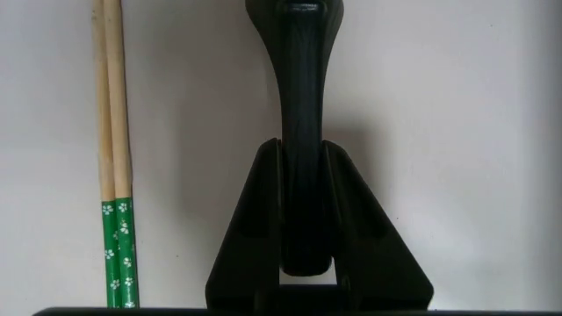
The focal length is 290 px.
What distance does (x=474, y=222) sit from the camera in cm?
14.8

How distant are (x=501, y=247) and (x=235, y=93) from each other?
0.526 ft

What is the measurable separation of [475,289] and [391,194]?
69 millimetres

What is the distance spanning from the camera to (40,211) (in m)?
0.15

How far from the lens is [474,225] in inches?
5.83

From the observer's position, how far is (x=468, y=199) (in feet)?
0.48

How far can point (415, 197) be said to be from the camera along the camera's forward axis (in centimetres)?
14.9

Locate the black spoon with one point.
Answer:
[299, 70]

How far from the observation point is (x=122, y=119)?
15.0cm

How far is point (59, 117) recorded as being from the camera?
0.15 metres

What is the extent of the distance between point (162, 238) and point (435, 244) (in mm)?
145

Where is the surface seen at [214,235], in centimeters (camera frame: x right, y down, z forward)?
(-3.5, 4.3, 15.4)

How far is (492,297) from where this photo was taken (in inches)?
5.96

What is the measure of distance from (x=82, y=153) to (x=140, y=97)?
0.04 meters

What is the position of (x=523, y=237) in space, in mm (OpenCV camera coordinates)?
(127, 42, 147)
